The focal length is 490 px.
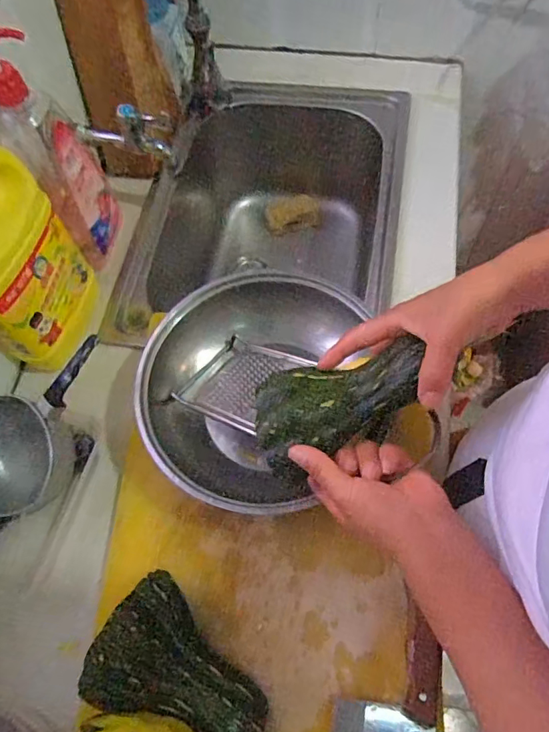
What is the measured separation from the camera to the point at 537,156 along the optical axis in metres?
0.934

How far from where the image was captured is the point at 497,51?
838 mm

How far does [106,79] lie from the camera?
73.6 centimetres

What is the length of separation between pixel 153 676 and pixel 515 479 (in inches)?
13.43

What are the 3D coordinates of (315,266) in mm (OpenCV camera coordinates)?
(85, -191, 992)

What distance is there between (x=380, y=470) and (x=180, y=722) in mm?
281

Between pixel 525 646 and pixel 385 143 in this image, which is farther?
pixel 385 143

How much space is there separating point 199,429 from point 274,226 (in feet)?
1.801

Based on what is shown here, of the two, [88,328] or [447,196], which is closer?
[88,328]

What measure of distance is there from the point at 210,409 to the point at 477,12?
758 millimetres

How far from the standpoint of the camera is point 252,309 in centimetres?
59.3

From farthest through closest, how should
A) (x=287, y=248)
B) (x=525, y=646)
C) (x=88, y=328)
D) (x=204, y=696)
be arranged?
(x=287, y=248) → (x=88, y=328) → (x=204, y=696) → (x=525, y=646)

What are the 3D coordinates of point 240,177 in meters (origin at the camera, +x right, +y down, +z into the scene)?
(-0.058, -0.335, 0.926)

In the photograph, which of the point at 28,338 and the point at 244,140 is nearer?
the point at 28,338

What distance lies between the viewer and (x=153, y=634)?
1.359 feet

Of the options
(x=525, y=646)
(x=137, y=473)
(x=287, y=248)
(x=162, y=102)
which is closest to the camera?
(x=525, y=646)

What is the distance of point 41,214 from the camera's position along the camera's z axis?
547 mm

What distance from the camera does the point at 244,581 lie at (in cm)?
47.8

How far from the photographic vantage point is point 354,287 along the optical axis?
3.266ft

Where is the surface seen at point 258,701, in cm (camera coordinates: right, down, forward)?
(-1.5, 31.1, 41.8)

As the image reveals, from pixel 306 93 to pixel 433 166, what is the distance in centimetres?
24.4

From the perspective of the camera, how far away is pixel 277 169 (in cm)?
91.6

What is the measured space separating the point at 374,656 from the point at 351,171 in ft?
2.560
